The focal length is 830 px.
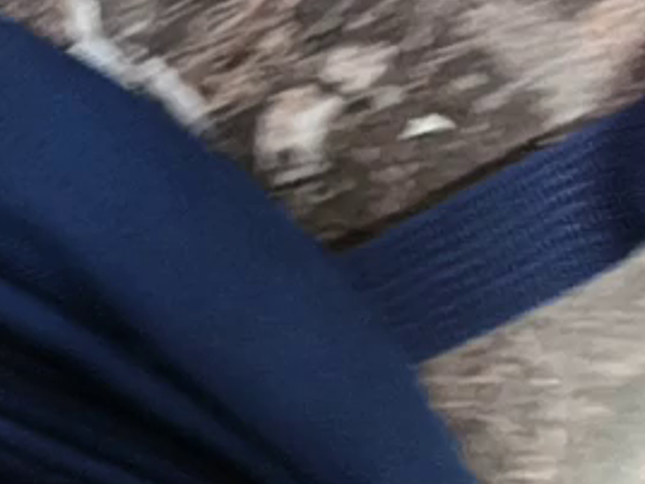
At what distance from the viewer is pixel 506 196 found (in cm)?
13.5

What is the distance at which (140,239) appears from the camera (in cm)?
11.3

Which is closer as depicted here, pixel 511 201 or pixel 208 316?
pixel 208 316

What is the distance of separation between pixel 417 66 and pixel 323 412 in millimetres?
61

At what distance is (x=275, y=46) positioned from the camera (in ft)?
0.46

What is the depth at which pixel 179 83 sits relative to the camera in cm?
14.5

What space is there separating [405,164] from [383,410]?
44 mm

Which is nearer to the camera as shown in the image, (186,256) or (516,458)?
(186,256)

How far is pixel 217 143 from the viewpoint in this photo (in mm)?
144

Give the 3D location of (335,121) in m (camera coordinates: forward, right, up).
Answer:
(0.140, 0.002, 0.021)

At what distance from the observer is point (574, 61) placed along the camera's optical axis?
0.435ft

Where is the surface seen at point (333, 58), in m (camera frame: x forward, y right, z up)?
(0.140, 0.002, 0.031)

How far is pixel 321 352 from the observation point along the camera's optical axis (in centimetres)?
11.4

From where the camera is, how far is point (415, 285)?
0.454ft

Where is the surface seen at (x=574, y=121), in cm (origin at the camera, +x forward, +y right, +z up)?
(13.3, 4.2, 2.0)

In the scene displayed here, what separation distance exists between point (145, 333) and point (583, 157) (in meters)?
0.07

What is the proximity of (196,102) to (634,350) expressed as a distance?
0.09 metres

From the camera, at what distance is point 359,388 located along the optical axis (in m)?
0.11

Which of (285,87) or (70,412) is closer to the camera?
(70,412)

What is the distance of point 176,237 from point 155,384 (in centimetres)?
2.1

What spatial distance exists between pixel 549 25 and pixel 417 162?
3.3 centimetres
